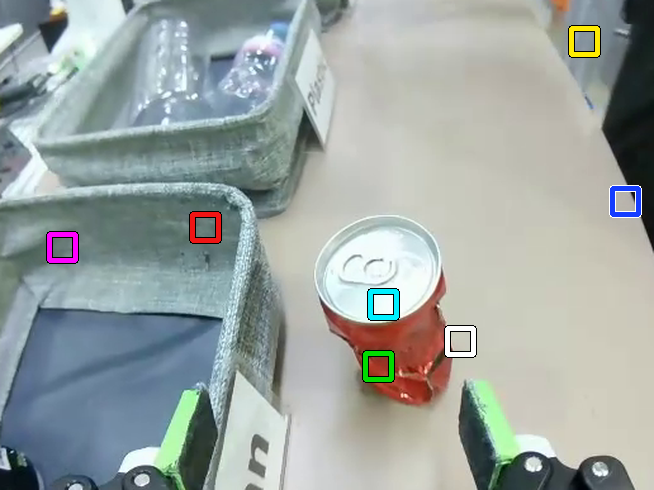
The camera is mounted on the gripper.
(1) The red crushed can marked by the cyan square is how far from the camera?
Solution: Approximately 6.8 inches
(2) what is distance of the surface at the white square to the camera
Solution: Approximately 11.4 inches
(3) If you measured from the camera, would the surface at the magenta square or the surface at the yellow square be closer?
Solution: The surface at the magenta square
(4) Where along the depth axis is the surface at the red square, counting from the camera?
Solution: Approximately 11.1 inches
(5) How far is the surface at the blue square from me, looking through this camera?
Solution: Approximately 14.4 inches
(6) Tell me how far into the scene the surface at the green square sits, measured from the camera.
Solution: Approximately 8.7 inches
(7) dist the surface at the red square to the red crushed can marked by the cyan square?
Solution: Approximately 5.9 inches
